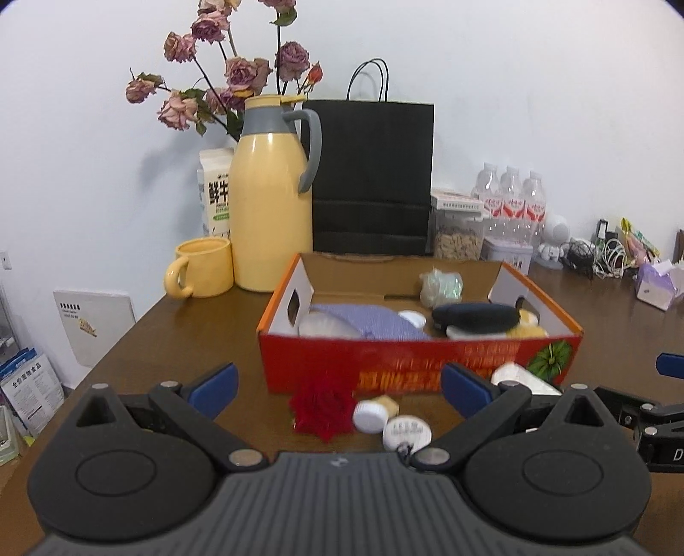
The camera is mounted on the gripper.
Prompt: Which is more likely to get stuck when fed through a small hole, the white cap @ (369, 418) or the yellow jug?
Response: the yellow jug

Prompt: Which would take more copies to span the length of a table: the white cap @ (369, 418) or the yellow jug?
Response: the white cap

